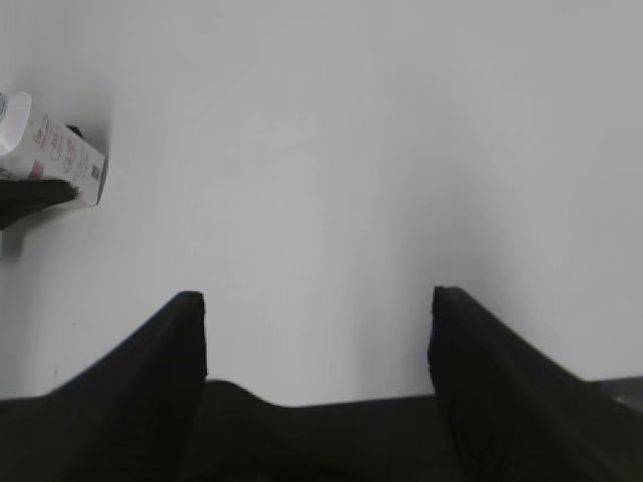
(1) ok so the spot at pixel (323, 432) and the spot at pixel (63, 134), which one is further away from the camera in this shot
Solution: spot at pixel (63, 134)
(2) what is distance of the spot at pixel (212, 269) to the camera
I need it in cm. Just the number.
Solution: 40.0
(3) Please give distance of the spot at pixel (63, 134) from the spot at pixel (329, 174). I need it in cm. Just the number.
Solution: 22.3
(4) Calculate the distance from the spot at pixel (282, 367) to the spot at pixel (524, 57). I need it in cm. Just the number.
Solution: 34.4
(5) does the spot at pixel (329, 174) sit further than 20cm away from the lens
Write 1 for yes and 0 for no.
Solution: 1
